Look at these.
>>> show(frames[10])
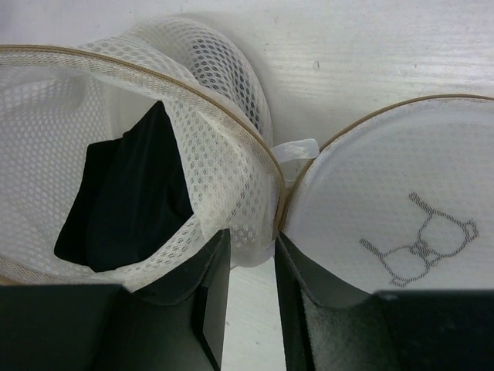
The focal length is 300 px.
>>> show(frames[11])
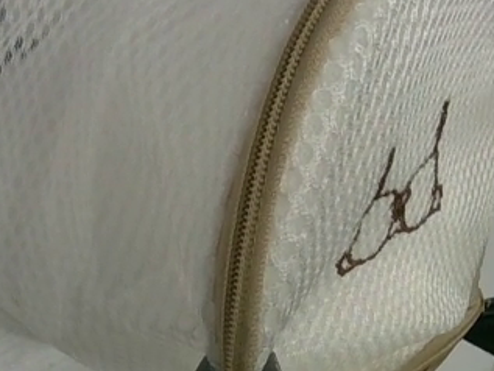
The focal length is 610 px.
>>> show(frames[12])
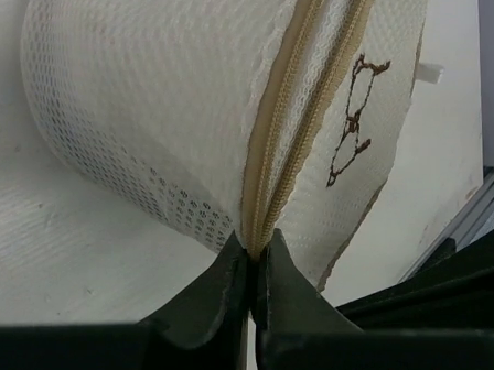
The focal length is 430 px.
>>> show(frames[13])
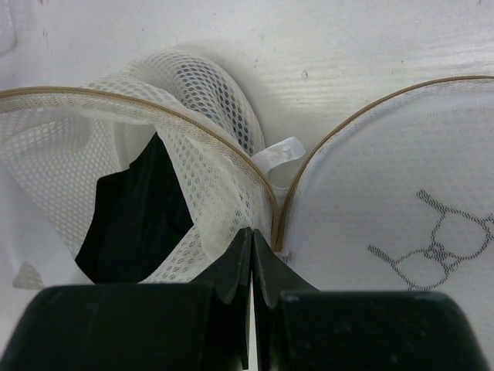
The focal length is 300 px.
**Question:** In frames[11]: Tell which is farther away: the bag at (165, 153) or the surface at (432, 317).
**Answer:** surface at (432, 317)

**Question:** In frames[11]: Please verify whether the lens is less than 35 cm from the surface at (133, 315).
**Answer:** Yes.

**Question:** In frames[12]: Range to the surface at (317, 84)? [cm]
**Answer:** 11.3

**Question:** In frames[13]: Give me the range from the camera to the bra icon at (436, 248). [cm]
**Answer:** 14.6

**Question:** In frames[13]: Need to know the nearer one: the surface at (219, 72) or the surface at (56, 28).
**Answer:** surface at (219, 72)

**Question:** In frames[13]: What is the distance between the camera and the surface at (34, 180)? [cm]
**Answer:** 19.9

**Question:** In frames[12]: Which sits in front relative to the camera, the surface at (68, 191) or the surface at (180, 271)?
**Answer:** surface at (68, 191)

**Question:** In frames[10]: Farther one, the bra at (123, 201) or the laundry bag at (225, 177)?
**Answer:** bra

